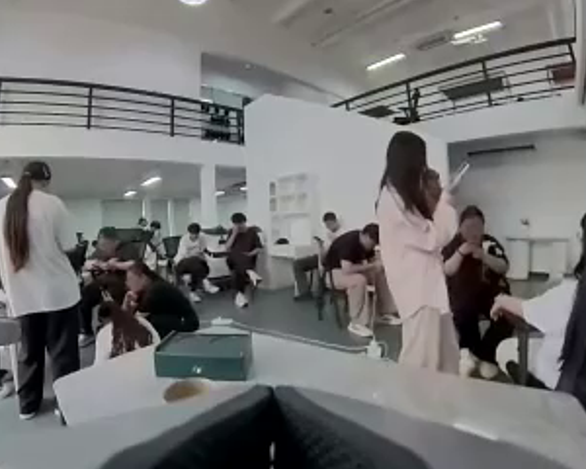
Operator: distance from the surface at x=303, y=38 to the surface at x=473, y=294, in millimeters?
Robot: 7874 millimeters.
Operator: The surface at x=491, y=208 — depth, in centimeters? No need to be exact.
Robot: 503 centimeters.
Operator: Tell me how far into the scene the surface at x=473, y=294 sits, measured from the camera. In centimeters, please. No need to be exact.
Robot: 191 centimeters.
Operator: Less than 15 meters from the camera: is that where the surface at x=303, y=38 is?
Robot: Yes.
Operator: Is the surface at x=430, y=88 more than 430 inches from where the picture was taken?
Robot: No.
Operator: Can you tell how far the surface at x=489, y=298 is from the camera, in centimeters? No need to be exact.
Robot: 188 centimeters.
